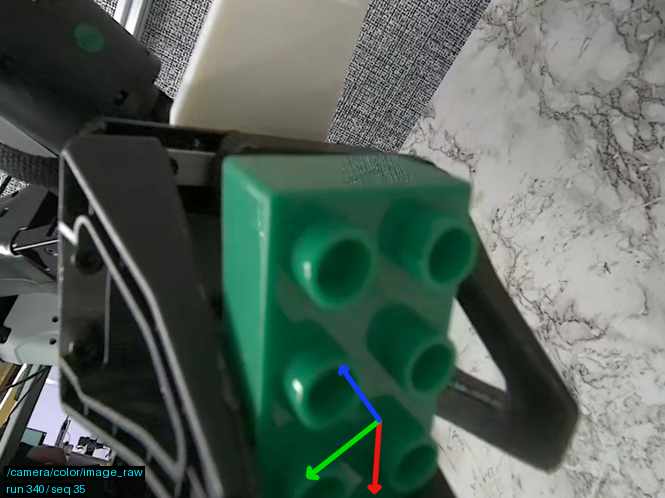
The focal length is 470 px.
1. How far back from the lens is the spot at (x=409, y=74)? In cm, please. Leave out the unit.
67
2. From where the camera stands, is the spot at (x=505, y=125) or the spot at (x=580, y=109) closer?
spot at (x=580, y=109)
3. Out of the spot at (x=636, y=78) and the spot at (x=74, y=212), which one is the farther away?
spot at (x=636, y=78)
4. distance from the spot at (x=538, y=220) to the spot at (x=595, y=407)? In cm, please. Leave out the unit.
14
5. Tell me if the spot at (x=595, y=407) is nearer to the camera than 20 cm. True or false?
False
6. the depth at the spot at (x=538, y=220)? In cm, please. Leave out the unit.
37
